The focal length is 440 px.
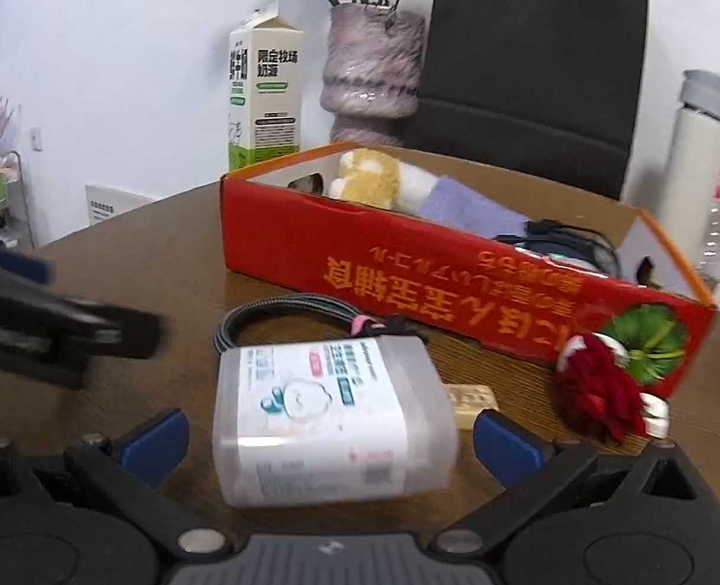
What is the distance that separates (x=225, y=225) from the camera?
30.0 centimetres

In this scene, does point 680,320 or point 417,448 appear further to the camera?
point 680,320

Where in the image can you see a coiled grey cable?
(295,316)

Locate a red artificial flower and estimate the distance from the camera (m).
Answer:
(599, 393), 0.183 m

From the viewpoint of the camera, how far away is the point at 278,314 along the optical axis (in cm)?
27.5

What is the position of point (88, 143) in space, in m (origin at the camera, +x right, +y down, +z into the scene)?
(-0.757, -0.430, 1.014)

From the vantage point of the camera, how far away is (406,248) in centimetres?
25.1

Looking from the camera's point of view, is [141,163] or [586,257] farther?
[141,163]

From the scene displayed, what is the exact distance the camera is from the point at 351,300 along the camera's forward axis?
0.942 ft

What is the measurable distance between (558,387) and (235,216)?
23.6 cm

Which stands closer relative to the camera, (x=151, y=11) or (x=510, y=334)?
(x=510, y=334)

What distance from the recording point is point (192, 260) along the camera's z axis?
33.5 cm

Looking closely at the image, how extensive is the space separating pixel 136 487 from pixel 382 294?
0.719 feet

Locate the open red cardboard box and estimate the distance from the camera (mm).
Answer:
(449, 274), 248 mm

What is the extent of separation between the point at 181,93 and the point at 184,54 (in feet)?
0.282

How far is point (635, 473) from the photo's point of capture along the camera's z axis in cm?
7.0

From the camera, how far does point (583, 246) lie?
1.104 feet

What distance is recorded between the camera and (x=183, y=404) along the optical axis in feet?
0.646

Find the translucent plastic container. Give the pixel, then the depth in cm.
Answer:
(331, 416), 14.3 cm

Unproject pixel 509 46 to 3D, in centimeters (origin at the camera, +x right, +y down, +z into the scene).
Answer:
(17.1, -27.5, 41.7)

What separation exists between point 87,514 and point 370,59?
538 millimetres
